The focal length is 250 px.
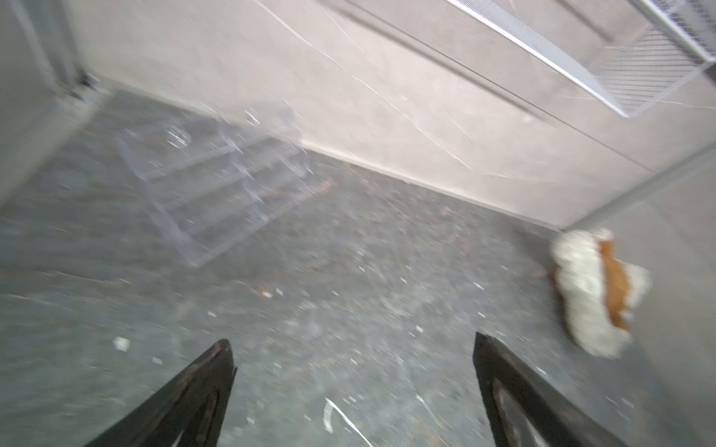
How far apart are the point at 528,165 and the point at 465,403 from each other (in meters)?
0.500

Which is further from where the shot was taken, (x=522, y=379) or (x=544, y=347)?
(x=544, y=347)

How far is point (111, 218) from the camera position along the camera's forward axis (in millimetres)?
281

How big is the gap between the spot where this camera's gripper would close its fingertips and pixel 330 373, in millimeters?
224

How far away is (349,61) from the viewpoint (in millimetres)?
405

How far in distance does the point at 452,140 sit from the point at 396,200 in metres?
0.171

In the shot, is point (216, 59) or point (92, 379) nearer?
point (92, 379)

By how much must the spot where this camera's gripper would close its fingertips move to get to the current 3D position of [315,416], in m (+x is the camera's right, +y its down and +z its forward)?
(-0.042, 0.143, 0.160)

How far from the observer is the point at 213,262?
0.981 ft

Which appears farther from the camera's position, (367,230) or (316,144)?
(316,144)

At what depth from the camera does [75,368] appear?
20.9 cm

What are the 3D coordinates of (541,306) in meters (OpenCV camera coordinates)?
(0.369, 0.174, 0.501)

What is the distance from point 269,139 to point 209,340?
319 millimetres

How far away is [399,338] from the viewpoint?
34.1 centimetres

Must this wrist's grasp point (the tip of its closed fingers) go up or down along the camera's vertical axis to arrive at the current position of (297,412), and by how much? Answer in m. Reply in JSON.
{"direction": "down", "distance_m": 0.137}

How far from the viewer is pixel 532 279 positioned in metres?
0.541

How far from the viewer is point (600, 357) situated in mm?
486

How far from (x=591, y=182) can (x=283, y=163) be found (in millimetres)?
762

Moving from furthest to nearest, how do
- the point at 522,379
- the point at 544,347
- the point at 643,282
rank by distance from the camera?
the point at 643,282, the point at 544,347, the point at 522,379

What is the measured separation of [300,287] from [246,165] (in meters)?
0.208

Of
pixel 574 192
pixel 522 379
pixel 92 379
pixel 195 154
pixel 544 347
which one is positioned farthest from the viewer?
pixel 574 192

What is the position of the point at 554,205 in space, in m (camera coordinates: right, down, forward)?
(0.552, -0.023, 0.701)

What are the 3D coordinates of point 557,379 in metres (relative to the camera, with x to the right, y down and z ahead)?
(0.330, 0.256, 0.412)

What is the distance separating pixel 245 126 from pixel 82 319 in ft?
1.083

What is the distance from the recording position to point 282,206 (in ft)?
1.263

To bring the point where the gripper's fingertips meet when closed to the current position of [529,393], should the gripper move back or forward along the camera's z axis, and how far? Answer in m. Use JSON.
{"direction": "back", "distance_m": 0.028}

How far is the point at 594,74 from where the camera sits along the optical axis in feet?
1.357
